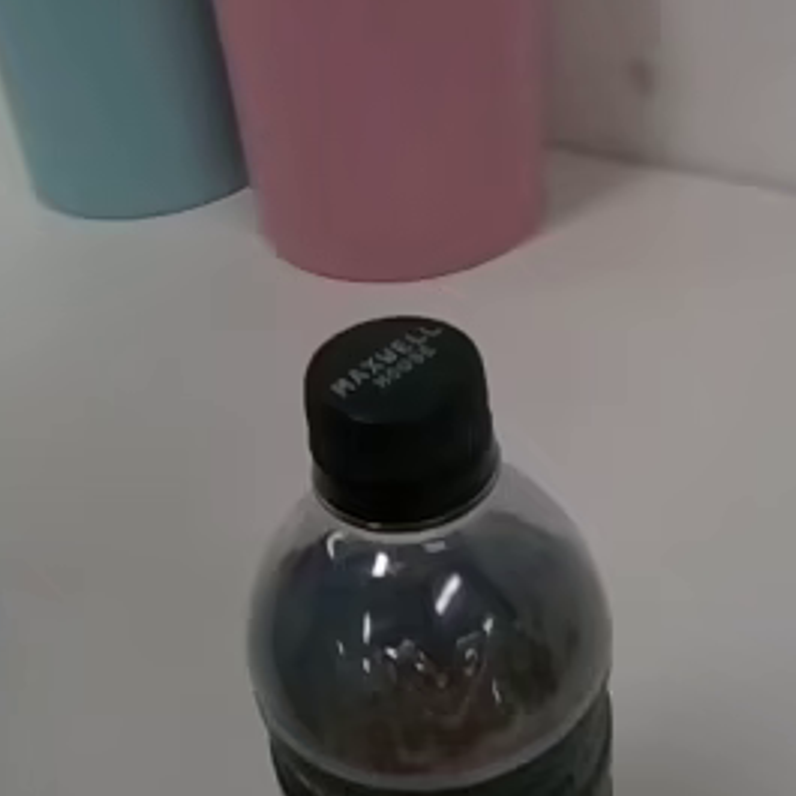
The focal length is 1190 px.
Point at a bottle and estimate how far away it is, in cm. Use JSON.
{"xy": [428, 671], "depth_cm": 19.6}
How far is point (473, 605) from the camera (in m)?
0.198
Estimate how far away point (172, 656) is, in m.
0.374
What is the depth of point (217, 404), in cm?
48.6
